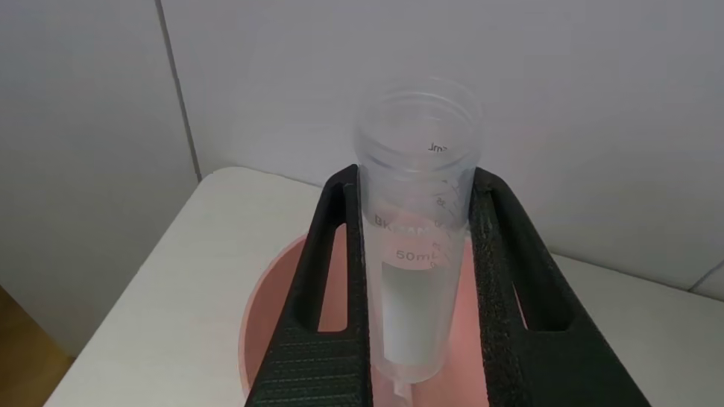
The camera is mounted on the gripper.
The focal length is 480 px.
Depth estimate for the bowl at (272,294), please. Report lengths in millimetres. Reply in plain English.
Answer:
It's 252 mm away.
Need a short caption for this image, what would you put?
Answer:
Gripper holding a clear container over a pink dish
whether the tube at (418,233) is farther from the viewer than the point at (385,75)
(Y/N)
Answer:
N
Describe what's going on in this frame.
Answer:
A black two-fingered gripper is holding a clear plastic container with printed markings. Behind it, a round pink object sits on a white surface, with plain pale panels in the background.
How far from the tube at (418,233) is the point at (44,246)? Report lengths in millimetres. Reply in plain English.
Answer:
My estimate is 647 mm.
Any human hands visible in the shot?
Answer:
No, there are no hands in view.
